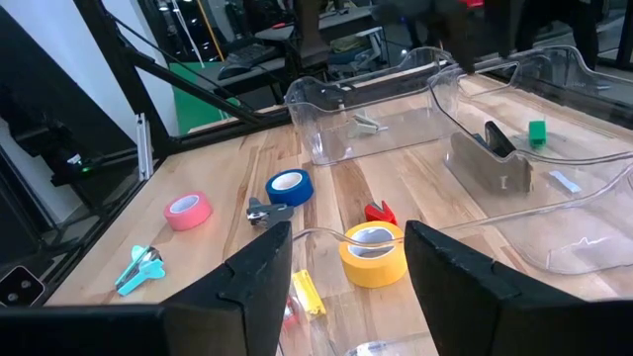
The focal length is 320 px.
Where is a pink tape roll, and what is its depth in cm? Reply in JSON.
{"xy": [188, 211], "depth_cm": 43.0}
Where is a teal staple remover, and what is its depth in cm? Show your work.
Position in the image: (143, 270)
Edges: (121, 275), (159, 256)
Span in pixels = sqrt((159 - 121)**2 + (275 - 256)**2) = 42 px
Actual span ~ 4.8 cm
Depth = focal length * actual span / span in pixels = 320 * 4.8 / 42 = 36.6 cm
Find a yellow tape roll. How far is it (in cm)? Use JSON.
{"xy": [374, 266], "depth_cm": 26.6}
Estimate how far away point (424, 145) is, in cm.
47.4
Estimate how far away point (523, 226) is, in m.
0.290
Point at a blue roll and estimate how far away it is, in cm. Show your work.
Position in the image: (289, 186)
Edges: (269, 196), (310, 180)
Span in pixels = sqrt((310 - 269)**2 + (196 - 180)**2) = 44 px
Actual span ~ 5.6 cm
Depth = focal length * actual span / span in pixels = 320 * 5.6 / 44 = 40.7 cm
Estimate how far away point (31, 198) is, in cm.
249.6
